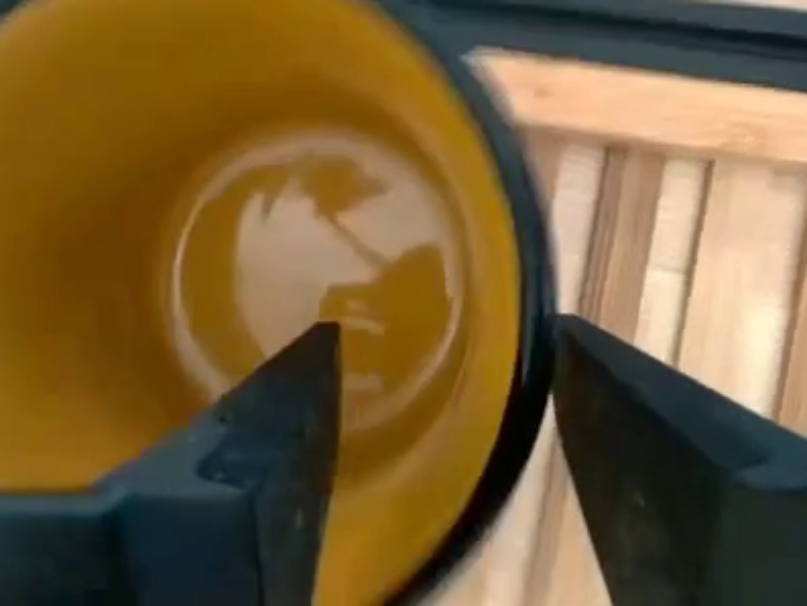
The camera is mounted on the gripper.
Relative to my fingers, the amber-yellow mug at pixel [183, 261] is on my left.
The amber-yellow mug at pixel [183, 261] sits 17 cm from the camera.
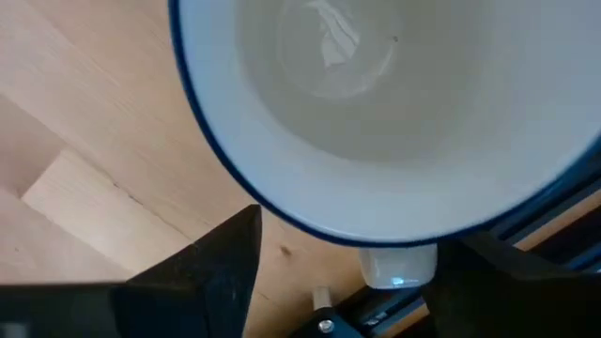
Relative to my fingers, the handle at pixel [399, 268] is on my right.
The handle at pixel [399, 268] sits 7 cm from the camera.
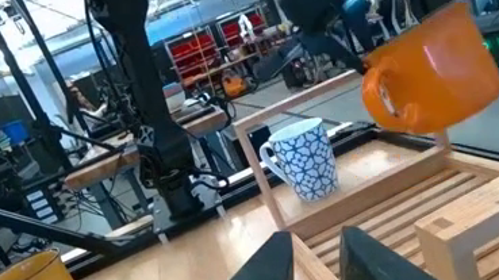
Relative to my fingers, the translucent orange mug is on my right.
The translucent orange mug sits 40 cm from the camera.
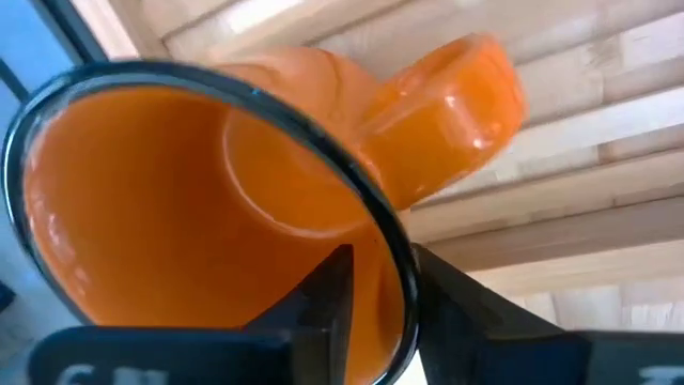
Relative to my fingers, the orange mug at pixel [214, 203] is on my left.
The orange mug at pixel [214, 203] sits 13 cm from the camera.
